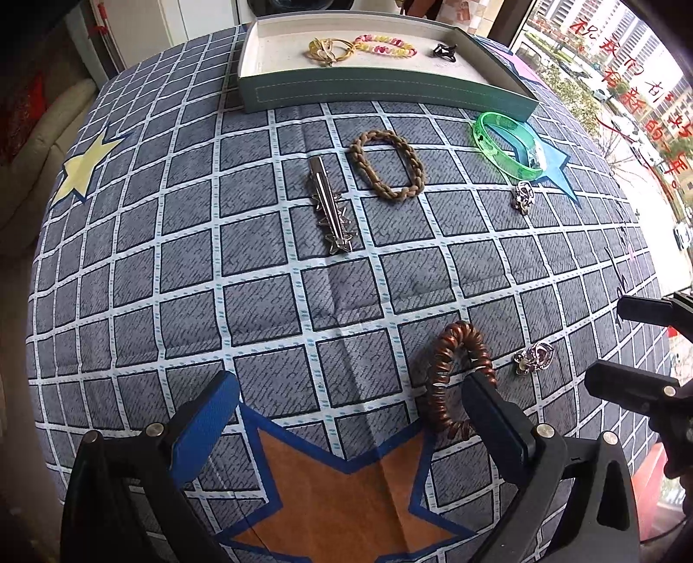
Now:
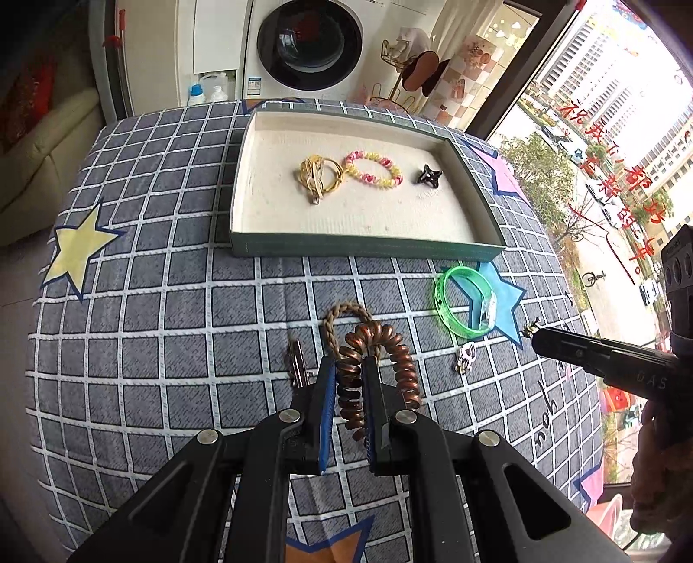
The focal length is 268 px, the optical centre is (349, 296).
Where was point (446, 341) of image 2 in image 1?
[498, 177]
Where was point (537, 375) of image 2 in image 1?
[602, 241]
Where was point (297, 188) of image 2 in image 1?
[308, 61]
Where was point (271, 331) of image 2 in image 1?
[288, 161]
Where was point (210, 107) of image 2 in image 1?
[211, 35]
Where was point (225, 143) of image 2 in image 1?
[230, 51]
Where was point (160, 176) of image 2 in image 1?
[166, 86]
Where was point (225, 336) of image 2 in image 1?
[234, 176]
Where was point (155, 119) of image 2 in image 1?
[156, 58]
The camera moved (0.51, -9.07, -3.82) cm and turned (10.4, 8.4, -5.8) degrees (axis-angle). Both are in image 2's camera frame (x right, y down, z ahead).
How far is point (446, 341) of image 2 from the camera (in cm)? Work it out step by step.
Match in image 1: (498, 177)
Lens distortion: too large to triangulate
Depth ≈ 23.9 cm
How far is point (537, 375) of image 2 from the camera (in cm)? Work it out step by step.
Match in image 1: (602, 241)
Lens distortion: too large to triangulate
Depth ≈ 25.3 cm
